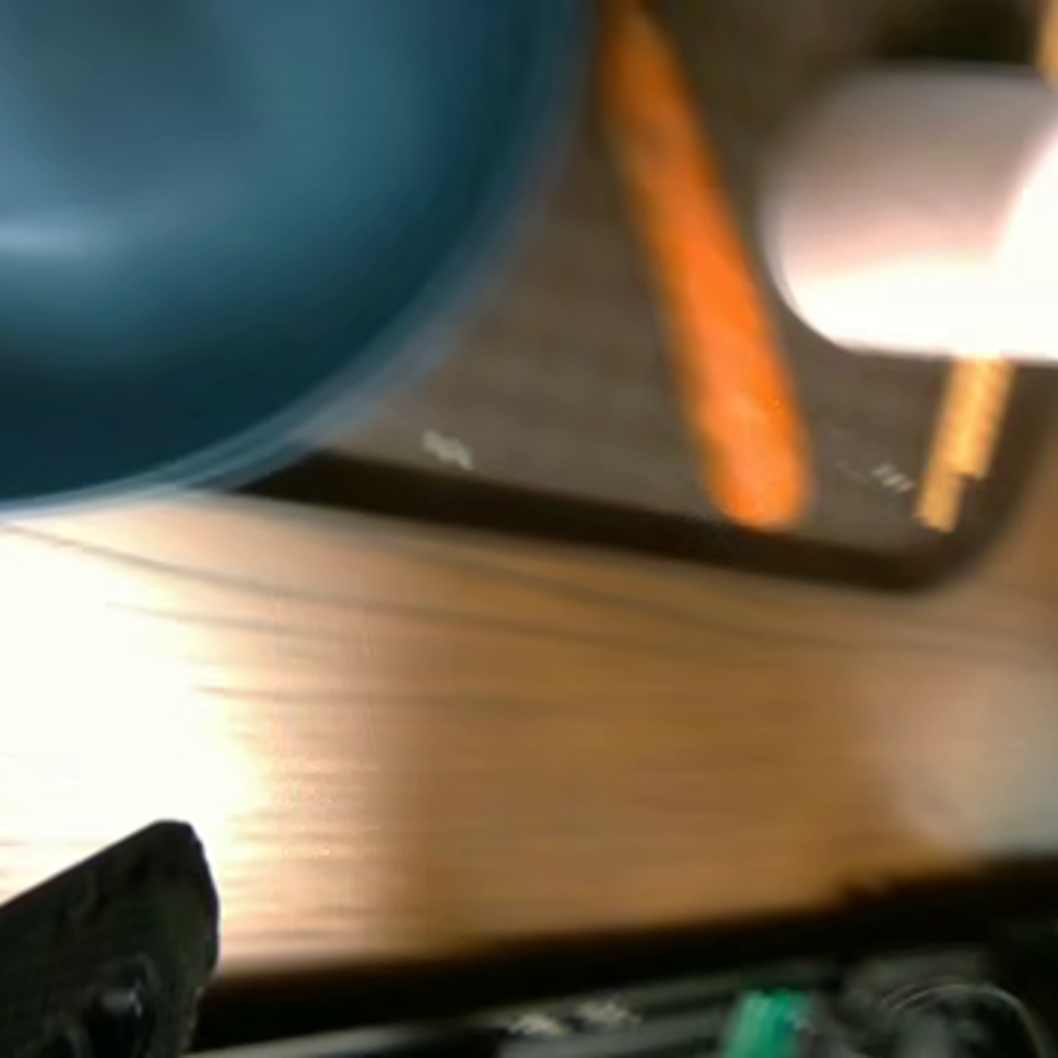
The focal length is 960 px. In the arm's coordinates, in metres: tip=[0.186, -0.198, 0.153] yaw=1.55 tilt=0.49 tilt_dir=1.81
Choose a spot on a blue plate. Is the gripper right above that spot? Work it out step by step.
Blue plate: at (101, 221)
Spot straight below the gripper: (348, 471)
Offset right in the picture ≈ -0.043 m
Offset up in the picture ≈ 0.058 m
Picture right, in the arm's axes = (cos(yaw), sin(yaw)) = (cos(1.55), sin(1.55)) = (0.021, 1.000)
Picture up, in the arm's axes = (-sin(yaw), cos(yaw)) = (-1.000, 0.021)
Move = offset right × picture right + offset up × picture up = -0.043 × (0.021, 1.000) + 0.058 × (-1.000, 0.021) = (-0.059, -0.042) m
Target = tip + move = (0.186, -0.198) + (-0.059, -0.042) = (0.127, -0.240) m
Length of the move = √((-0.059)² + (-0.042)²) = 0.072 m
Lined up (within 0.02 m)? 0.072 ≥ 0.02, so no
